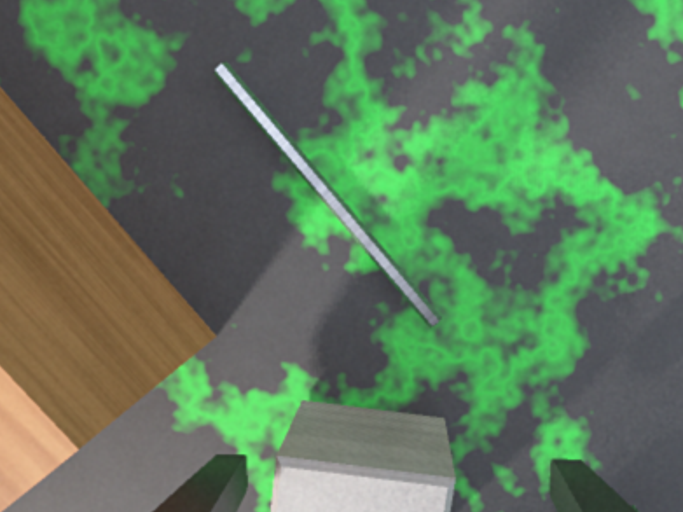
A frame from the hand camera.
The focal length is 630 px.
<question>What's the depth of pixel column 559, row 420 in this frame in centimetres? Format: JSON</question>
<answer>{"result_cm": 13.8}</answer>
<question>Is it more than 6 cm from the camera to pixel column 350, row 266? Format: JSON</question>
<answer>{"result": true}</answer>
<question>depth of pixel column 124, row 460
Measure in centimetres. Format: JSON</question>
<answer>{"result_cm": 14.8}</answer>
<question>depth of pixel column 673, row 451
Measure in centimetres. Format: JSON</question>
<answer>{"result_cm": 13.6}</answer>
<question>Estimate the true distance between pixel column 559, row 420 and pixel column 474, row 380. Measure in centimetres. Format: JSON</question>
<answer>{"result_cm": 2.2}</answer>
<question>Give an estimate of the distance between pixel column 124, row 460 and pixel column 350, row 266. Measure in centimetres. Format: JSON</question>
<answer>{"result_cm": 7.0}</answer>
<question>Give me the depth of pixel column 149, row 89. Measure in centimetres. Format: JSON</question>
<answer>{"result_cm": 13.8}</answer>
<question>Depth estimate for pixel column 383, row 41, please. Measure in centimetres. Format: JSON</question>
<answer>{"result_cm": 13.3}</answer>
